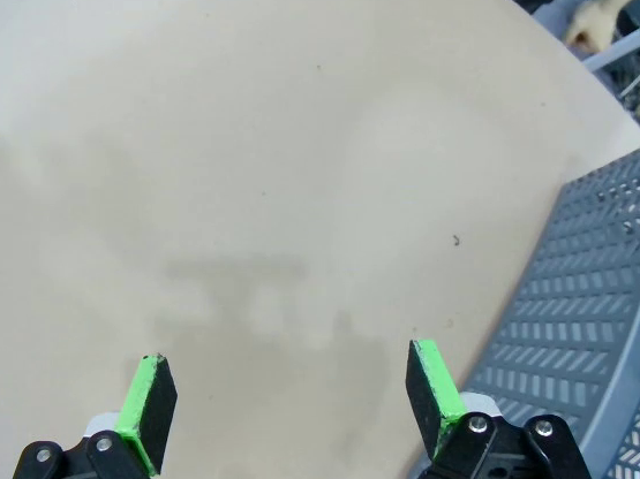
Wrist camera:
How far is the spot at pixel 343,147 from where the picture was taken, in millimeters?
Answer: 265 mm or so.
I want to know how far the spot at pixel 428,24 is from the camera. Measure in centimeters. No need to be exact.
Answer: It's roughly 30 cm from the lens.
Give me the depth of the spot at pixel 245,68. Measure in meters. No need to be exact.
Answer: Roughly 0.26 m.
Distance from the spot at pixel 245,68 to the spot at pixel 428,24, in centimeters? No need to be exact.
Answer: Around 15 cm, point to point.
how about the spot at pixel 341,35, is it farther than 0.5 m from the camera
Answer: No.
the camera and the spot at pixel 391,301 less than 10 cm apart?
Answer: No.
